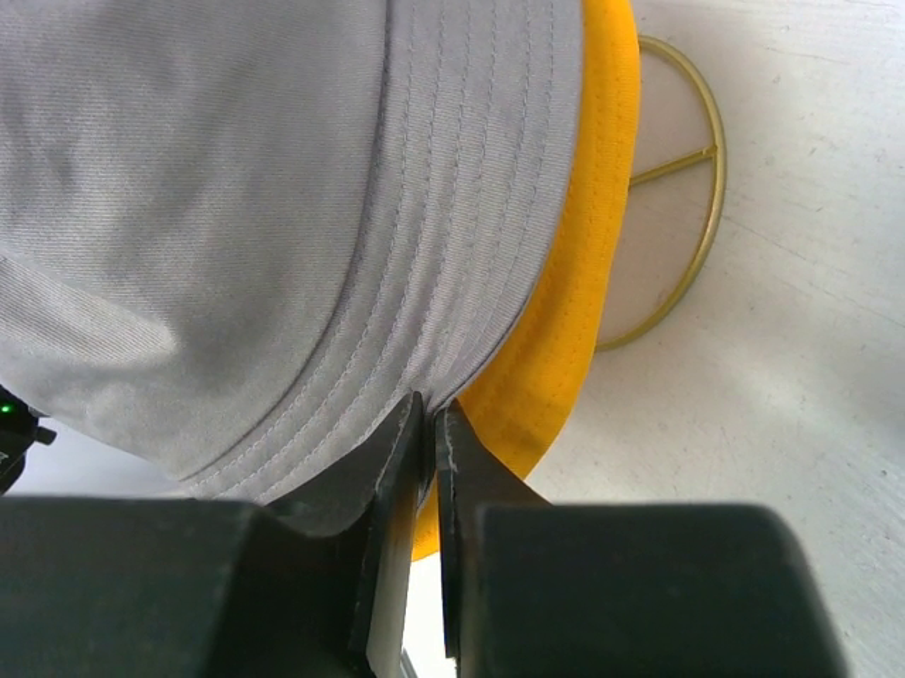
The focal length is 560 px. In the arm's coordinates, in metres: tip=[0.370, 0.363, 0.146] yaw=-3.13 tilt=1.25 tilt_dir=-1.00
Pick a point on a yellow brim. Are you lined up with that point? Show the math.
Yellow brim: at (573, 297)
Spot straight below the gripper: (431, 408)
Offset right in the picture ~ 0.025 m
Offset up in the picture ~ 0.030 m
Picture right, in the arm's axes = (cos(yaw), sin(yaw)) = (cos(-3.13), sin(-3.13)) = (-1.000, -0.012)
Picture up, in the arm's axes = (-sin(yaw), cos(yaw)) = (0.012, -1.000)
Move = offset right * picture right + offset up * picture up = 0.025 * (-1.000, -0.012) + 0.030 * (0.012, -1.000) = (-0.025, -0.030) m
Goal = tip + move = (0.370, 0.363) + (-0.025, -0.030) = (0.345, 0.333) m
Distance to move = sqrt((-0.025)**2 + (-0.030)**2) = 0.039 m
Lined up (within 0.02 m)? 0.039 >= 0.02, so no
